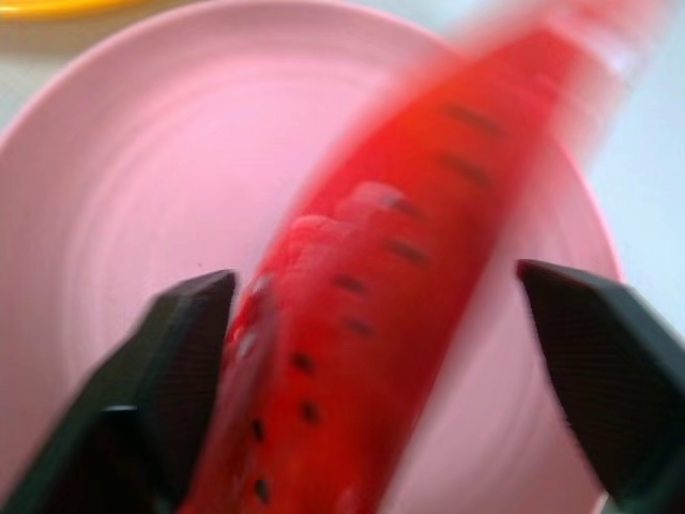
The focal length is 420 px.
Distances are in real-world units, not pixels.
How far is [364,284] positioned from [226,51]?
0.340 feet

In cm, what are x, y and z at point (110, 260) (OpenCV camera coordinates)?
(-6.5, 0.1, 12.2)

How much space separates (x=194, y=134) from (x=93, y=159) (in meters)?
0.031

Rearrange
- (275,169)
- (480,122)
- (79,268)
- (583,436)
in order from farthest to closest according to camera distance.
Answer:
(275,169) > (79,268) > (480,122) > (583,436)

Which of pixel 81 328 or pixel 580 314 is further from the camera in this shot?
pixel 81 328

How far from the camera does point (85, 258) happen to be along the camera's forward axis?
120mm

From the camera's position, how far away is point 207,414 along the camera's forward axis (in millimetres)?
77

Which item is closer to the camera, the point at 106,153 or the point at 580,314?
the point at 580,314

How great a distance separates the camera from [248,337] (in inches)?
3.65

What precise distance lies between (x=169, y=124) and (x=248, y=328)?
0.079m

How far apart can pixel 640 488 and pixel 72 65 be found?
16.7 cm

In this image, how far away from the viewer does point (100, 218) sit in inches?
4.83

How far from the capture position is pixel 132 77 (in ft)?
0.430

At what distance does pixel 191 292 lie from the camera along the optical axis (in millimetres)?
78

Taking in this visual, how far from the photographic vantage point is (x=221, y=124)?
0.144m

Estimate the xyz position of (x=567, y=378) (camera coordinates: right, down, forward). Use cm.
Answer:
(4.4, 2.3, 8.0)

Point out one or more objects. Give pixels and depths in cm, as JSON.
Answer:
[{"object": "wedge", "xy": [354, 277], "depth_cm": 8.8}]

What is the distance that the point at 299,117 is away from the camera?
154 millimetres
